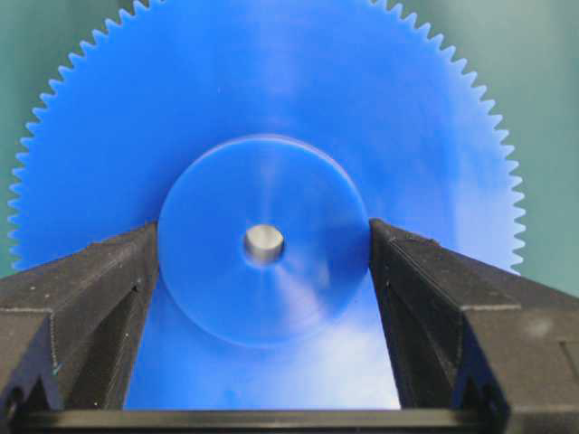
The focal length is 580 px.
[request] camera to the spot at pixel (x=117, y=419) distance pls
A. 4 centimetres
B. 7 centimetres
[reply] B
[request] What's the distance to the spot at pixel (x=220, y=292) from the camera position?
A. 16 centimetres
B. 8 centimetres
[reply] A
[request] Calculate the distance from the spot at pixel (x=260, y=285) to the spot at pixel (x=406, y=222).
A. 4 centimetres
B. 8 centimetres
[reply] A
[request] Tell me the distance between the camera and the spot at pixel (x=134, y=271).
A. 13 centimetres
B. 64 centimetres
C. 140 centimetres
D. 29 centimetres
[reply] A
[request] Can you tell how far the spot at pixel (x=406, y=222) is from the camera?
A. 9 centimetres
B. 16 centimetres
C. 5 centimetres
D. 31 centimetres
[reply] B
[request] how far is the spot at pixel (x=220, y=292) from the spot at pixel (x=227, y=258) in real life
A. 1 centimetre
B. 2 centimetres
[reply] A
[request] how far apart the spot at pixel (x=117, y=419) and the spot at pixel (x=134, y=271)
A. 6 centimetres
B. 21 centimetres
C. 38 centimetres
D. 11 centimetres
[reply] A
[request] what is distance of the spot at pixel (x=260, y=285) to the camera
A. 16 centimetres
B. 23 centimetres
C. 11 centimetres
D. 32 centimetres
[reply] A
